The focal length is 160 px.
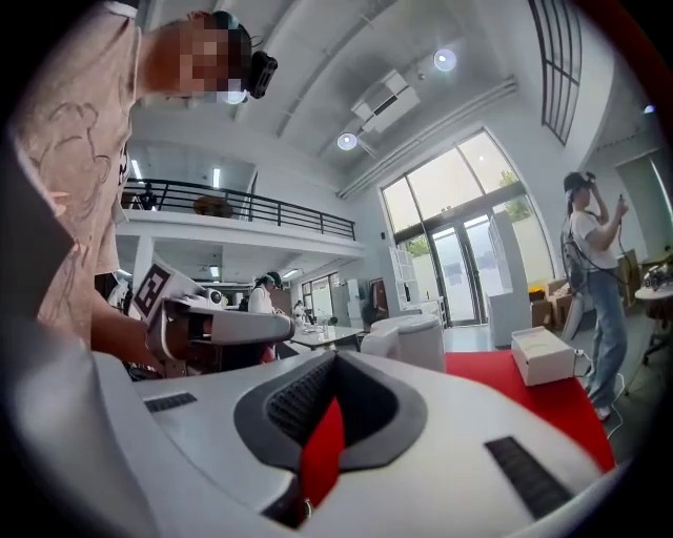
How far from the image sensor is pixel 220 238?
241.2cm

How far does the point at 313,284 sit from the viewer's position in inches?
245.45

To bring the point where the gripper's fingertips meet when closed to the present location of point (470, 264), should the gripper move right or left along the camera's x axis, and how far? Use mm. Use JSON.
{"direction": "right", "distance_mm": 2872}

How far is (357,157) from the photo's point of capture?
173.43 inches

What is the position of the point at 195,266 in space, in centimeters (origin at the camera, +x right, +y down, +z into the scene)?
(-354.8, -3.0, 316.6)

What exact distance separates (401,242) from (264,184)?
12.557ft

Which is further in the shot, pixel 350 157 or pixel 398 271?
pixel 350 157

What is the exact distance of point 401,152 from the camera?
3.37 meters

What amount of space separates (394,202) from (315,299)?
443.6 cm

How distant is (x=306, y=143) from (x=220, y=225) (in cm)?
339.9

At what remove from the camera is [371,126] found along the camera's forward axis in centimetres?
294.9

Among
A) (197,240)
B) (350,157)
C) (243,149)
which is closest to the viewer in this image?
(197,240)

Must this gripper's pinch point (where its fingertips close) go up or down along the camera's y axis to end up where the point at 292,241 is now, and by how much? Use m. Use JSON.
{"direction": "up", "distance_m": 0.619}

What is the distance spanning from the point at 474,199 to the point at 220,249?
567.1cm

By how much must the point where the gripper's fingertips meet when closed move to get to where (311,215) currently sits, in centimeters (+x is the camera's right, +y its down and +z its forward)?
(-64.5, -136.6, 377.5)

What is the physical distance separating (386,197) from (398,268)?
9.038ft

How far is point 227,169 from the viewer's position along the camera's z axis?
3.65 metres

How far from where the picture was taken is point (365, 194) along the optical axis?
4.54m

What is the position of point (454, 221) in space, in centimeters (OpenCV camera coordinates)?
(266.5, -105.6, 304.5)

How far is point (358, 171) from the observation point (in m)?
4.55

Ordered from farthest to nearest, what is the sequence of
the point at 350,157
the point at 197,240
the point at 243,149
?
the point at 350,157 → the point at 243,149 → the point at 197,240

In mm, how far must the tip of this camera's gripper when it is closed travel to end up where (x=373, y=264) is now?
4236

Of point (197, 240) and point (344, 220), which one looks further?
point (344, 220)

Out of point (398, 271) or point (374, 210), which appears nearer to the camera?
point (398, 271)

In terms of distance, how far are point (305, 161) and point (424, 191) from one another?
3448mm

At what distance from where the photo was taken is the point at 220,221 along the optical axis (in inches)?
94.27

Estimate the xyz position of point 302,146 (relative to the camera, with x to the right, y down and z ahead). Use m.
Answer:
(-1.028, -3.546, 3.919)
